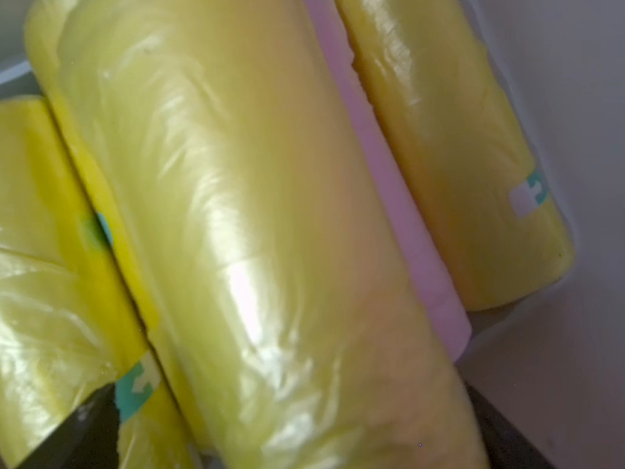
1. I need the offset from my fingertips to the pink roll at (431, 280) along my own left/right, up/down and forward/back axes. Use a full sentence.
In the tool frame, the pink roll at (431, 280) is offset from the fingertips by 4.8 centimeters right, 0.1 centimeters up and 4.5 centimeters forward.
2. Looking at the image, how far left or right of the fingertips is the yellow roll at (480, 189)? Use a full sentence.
The off-center distance of the yellow roll at (480, 189) from the gripper centerline is 6.7 centimeters right.
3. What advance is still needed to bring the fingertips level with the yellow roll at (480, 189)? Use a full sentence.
Along the gripper's pointing direction, the yellow roll at (480, 189) lies ahead of the fingertips by 6.3 centimeters.
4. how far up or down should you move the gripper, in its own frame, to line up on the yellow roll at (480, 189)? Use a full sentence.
In the tool frame, the up-or-down offset from the tool line to the yellow roll at (480, 189) is 2.3 centimeters up.
